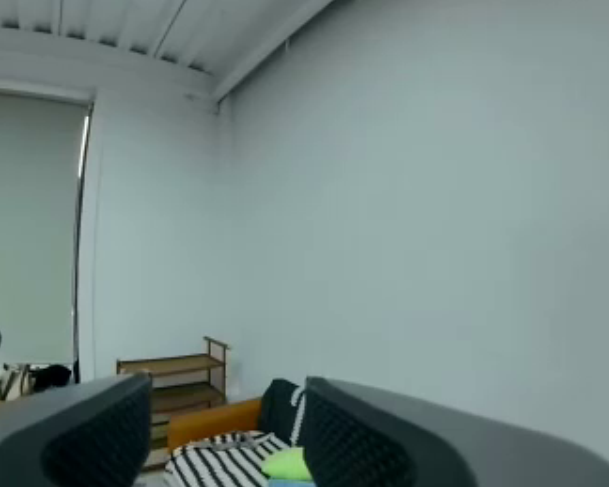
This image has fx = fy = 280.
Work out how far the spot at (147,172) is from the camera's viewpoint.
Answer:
70.8 in from the camera.
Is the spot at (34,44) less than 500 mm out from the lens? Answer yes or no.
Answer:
no
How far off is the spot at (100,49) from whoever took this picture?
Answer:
Approximately 58.0 in.
